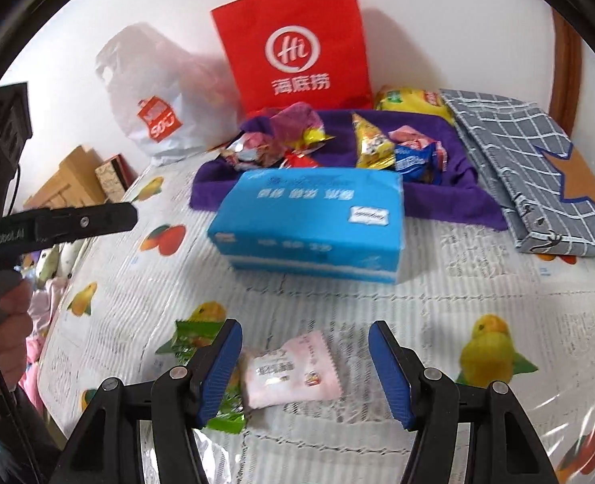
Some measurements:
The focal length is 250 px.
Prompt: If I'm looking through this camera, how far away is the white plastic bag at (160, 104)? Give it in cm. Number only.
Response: 35.0

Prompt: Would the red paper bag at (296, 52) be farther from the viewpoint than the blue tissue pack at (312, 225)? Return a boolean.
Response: true

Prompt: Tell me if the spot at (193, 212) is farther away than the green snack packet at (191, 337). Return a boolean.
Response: true

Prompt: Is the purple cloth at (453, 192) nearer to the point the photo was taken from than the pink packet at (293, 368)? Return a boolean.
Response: false

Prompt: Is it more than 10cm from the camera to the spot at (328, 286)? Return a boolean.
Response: true

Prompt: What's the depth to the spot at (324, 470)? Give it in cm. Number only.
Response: 10.8

